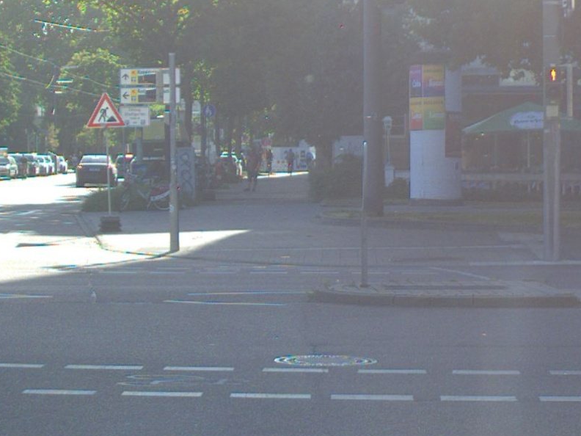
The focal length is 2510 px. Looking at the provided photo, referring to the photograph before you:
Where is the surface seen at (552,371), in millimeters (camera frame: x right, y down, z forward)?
(1930, 1118, 18475)

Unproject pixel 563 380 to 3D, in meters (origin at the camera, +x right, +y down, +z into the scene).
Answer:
(1.94, 1.14, 17.80)

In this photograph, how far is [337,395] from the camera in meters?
16.7

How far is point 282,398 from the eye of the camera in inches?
645

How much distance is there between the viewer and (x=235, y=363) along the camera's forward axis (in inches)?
737

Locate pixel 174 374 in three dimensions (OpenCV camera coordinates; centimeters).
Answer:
(-82, 111, 1794)

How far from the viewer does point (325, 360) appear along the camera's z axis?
19.2 meters

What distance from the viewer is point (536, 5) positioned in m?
45.2

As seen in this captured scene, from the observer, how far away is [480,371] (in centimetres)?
1830

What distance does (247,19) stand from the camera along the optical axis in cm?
7589

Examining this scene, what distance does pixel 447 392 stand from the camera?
16890 mm

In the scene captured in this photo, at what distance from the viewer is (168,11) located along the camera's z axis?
7667cm
